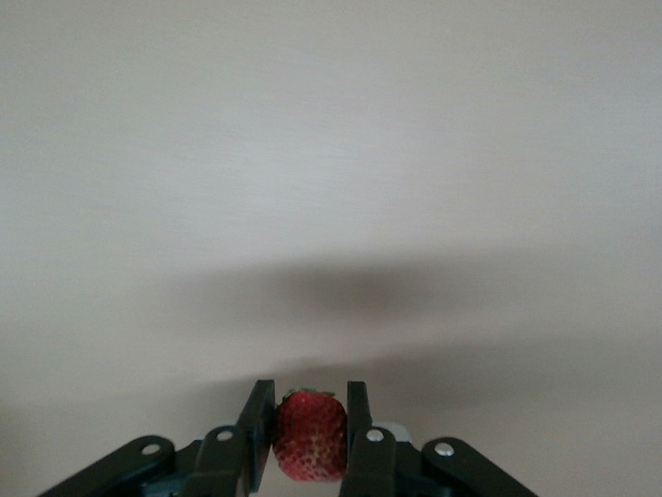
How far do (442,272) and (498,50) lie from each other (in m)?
0.11

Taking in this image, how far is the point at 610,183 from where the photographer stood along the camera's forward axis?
19.5cm

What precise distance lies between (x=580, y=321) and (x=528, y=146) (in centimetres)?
9.1

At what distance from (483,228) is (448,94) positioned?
6.7 cm

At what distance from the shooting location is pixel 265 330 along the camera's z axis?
0.20m

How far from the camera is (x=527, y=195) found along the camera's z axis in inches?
7.70

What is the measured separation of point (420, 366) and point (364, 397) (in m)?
0.06

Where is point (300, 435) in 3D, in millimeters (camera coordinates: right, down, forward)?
(-12, 64, 141)

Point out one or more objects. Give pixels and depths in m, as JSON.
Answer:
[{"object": "red strawberry", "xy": [308, 436], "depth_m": 0.141}]

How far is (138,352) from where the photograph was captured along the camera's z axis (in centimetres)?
20.0

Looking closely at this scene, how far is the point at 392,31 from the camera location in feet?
0.62

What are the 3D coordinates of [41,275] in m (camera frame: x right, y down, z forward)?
(-0.145, 0.011, 0.197)

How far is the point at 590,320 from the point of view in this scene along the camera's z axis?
20.0 cm

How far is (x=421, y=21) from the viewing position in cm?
19.0

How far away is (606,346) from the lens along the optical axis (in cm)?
20.0
